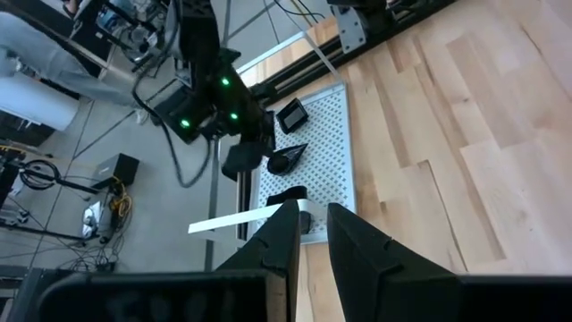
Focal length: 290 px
Depth of pixel 133,125 from the viewer?
11.9 ft
Let me know the depth of pixel 162,266.
7.2 ft
Estimate how far from the lens pixel 533,132 is.
1.2 ft
distance camera pixel 50,224
12.0 ft
which of pixel 90,251 and pixel 521,199 does the camera see from farther away
pixel 90,251
the depth at pixel 203,249?
6.5 ft
